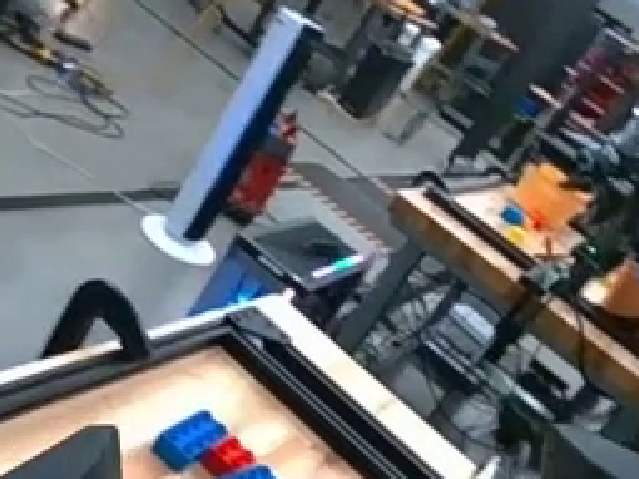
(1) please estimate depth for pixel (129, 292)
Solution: 99.4 in
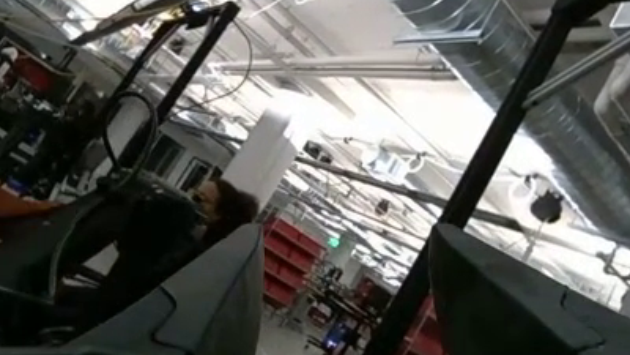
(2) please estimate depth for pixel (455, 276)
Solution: 3.6 in
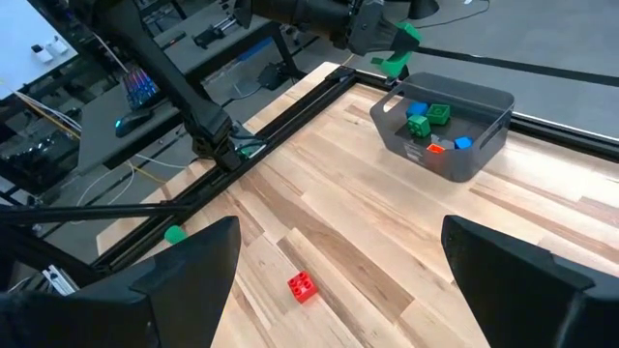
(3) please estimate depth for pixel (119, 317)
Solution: 2.0 in
